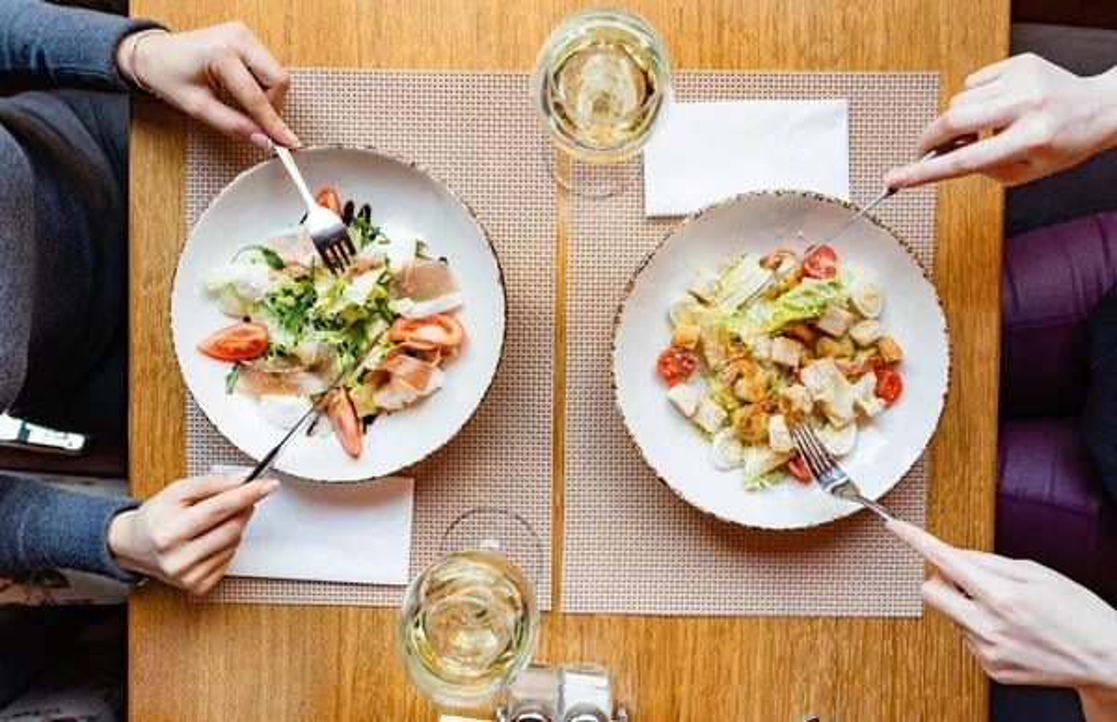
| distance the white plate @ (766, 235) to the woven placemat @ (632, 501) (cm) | 23.7 |
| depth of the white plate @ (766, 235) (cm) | 117.0 |
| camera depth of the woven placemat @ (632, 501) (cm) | 120.9 |
